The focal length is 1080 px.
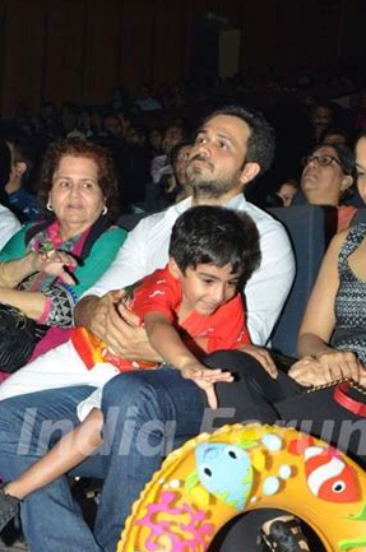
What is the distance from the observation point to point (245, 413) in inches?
88.7

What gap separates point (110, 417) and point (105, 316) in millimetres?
356

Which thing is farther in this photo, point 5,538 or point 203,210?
point 5,538

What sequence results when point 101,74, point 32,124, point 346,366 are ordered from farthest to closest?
point 101,74 > point 32,124 > point 346,366

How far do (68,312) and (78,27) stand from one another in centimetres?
1317

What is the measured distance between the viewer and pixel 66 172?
10.6 feet

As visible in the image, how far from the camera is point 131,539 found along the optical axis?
6.21 ft

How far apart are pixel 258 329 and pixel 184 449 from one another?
2.78 feet

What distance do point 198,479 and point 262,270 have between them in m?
0.98

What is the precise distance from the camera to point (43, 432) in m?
2.70

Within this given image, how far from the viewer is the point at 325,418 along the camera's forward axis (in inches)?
91.8

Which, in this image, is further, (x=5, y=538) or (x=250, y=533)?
(x=5, y=538)

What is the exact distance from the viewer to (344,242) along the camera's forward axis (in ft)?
9.06

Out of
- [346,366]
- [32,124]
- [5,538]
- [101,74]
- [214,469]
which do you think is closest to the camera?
[214,469]

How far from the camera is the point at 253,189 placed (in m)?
5.90

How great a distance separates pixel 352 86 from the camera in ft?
54.4

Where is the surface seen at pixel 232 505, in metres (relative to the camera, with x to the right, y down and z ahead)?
(0.09, 0.42, 1.96)

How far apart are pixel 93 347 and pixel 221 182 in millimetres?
605

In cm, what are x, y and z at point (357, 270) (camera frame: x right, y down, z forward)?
(43, -1, 267)

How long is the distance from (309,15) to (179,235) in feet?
69.4

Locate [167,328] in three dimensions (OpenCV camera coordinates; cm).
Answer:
(-3, 12, 243)

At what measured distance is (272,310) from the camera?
281 centimetres

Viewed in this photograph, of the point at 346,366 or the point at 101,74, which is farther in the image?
the point at 101,74
